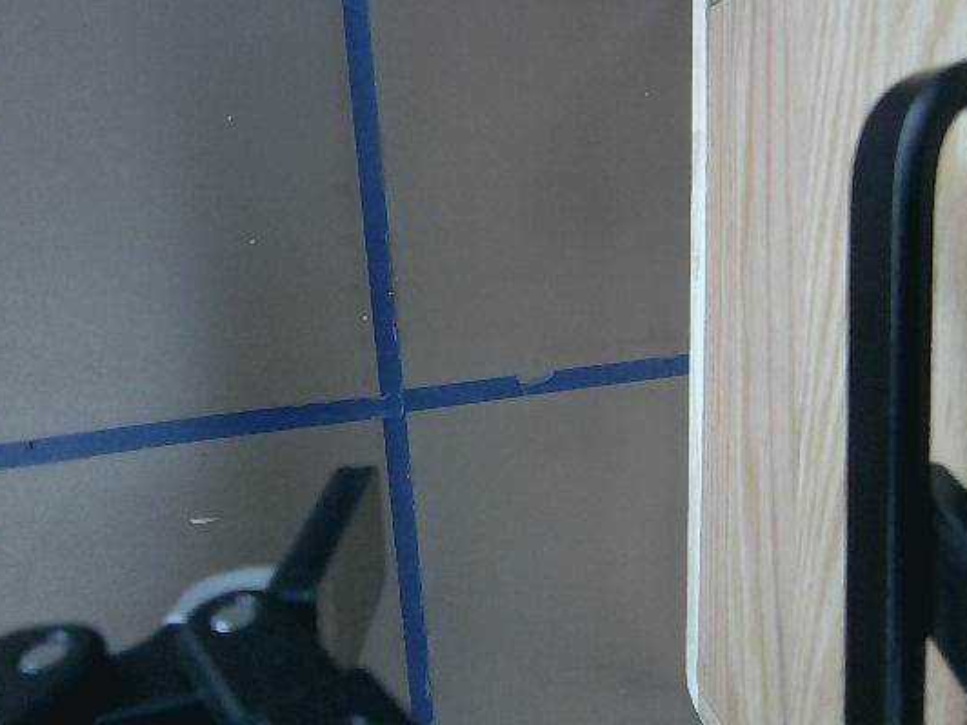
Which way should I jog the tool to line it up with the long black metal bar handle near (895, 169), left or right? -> Right.
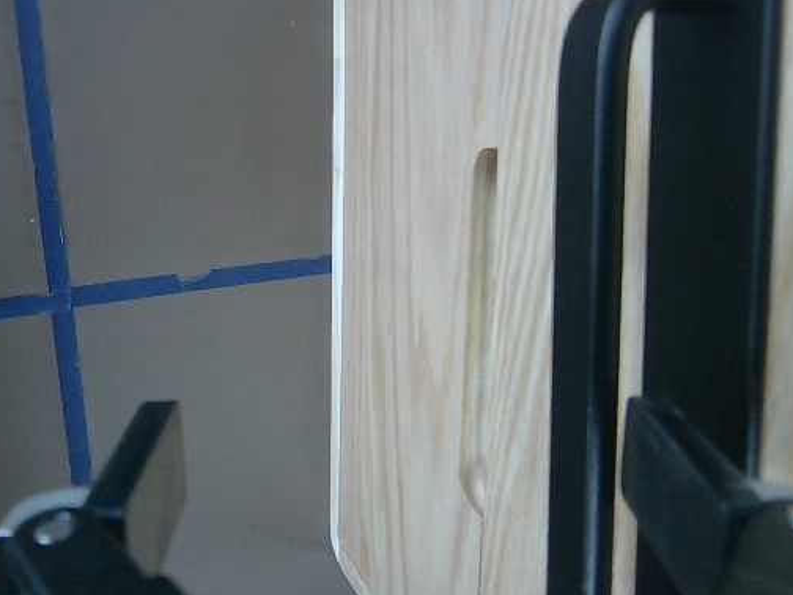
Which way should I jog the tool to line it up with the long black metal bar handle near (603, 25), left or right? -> Right.
